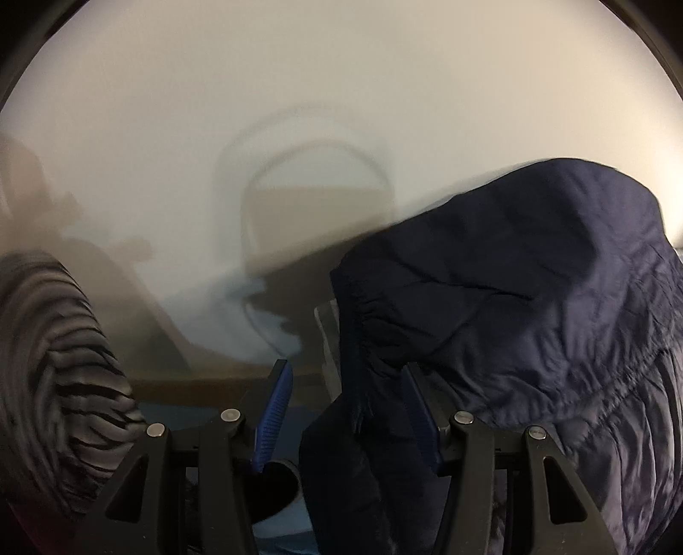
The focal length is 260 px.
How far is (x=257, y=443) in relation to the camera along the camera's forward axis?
6.2 cm

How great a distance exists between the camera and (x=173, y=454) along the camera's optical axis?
5.1cm

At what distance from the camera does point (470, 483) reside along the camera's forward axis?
0.050 m

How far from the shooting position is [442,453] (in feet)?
0.224

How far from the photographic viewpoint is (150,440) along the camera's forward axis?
0.167 ft

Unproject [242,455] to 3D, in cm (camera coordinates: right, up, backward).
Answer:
(-2.6, -4.2, -5.6)

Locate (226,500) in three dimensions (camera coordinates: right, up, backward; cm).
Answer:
(-2.5, -4.4, -3.9)

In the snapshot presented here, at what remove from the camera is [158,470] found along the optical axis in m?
0.042

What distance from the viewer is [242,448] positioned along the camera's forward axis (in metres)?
0.059

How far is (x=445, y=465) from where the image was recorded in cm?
6.6

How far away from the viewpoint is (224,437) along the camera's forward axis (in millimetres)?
59
